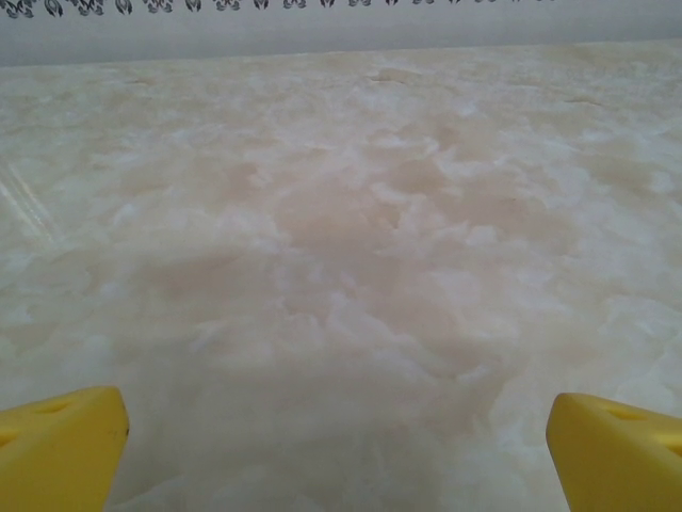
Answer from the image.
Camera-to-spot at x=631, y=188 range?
25.9 cm

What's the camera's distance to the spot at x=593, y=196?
25.3 cm

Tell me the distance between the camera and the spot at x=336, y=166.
27.4 cm

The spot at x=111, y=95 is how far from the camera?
34.3 cm

